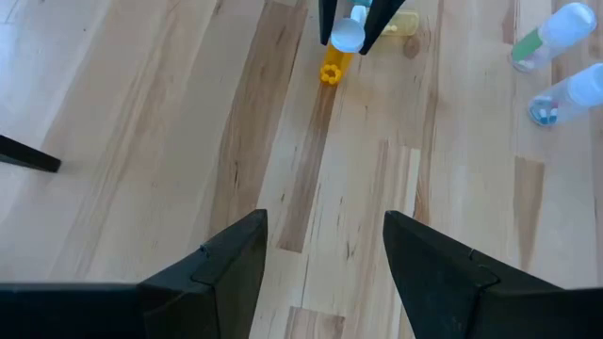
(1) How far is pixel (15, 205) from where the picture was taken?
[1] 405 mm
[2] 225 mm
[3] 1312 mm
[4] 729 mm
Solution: 2
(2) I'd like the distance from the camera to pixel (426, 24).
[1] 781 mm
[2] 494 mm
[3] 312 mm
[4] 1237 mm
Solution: 3
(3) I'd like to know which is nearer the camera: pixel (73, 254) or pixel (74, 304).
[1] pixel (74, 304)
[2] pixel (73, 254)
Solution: 1
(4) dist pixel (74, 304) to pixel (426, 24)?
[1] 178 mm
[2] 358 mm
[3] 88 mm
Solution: 2
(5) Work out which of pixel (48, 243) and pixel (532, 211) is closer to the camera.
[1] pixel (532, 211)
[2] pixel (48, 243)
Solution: 2
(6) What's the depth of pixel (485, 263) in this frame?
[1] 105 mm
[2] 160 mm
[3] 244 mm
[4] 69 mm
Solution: 4
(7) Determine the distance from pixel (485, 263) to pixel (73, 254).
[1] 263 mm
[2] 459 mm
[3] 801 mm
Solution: 1
